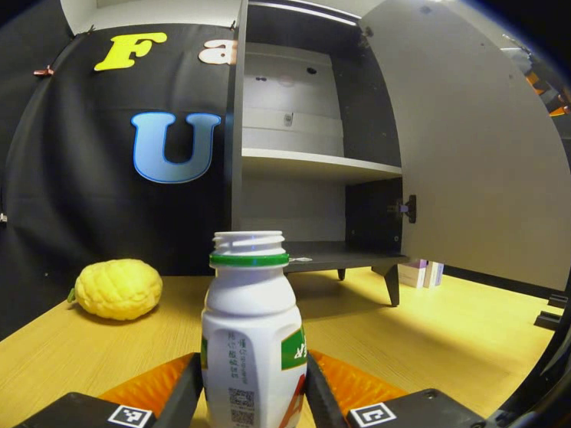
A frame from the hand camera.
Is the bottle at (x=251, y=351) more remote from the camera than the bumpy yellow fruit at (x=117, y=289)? No.
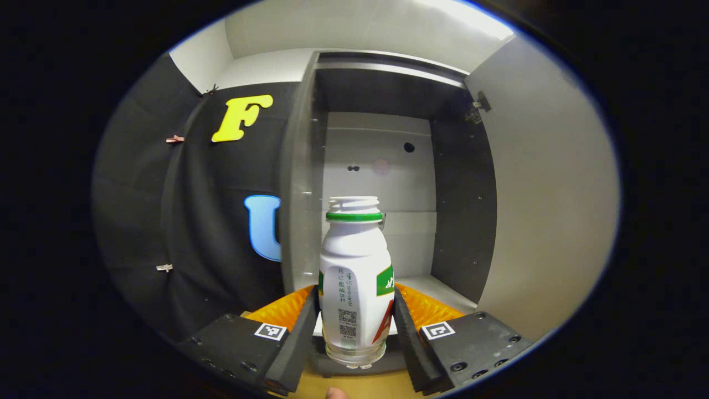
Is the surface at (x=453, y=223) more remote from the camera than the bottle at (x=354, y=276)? Yes.
